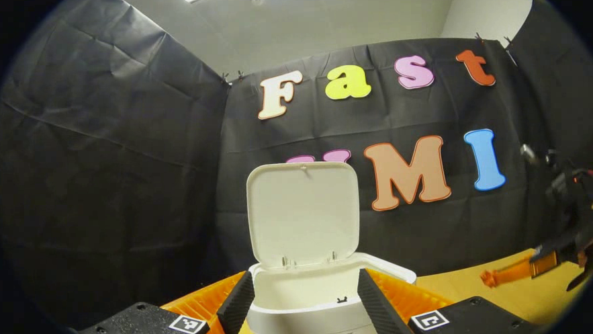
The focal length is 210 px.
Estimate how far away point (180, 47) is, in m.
0.707
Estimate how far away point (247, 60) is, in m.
1.936
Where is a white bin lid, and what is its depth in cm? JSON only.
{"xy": [301, 193], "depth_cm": 34.2}
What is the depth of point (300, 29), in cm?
161.4
